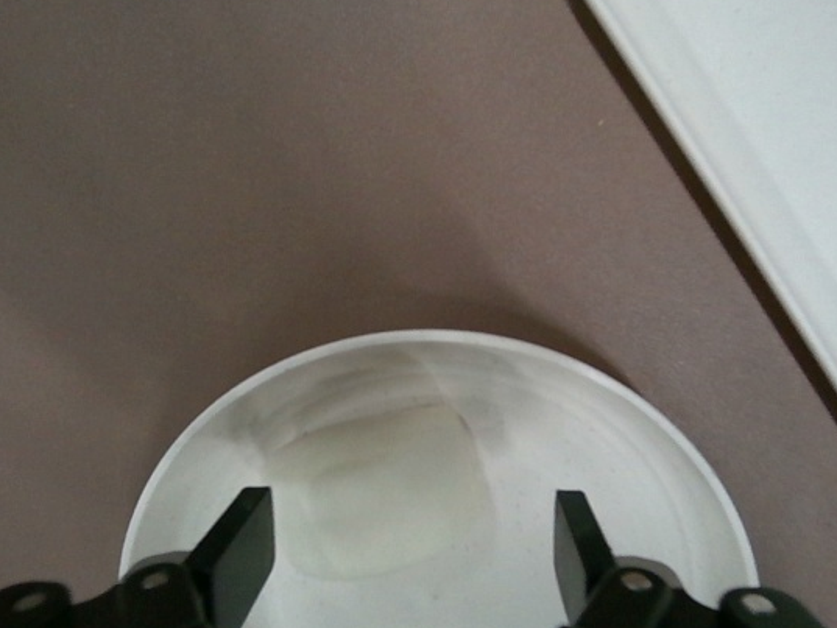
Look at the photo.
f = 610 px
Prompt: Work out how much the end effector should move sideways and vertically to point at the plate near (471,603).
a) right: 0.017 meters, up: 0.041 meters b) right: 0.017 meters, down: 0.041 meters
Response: b)

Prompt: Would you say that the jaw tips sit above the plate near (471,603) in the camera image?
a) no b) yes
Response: b)

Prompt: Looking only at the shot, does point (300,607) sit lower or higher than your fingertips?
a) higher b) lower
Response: b)

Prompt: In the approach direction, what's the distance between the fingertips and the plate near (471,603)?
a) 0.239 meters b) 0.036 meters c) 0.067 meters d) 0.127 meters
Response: b)

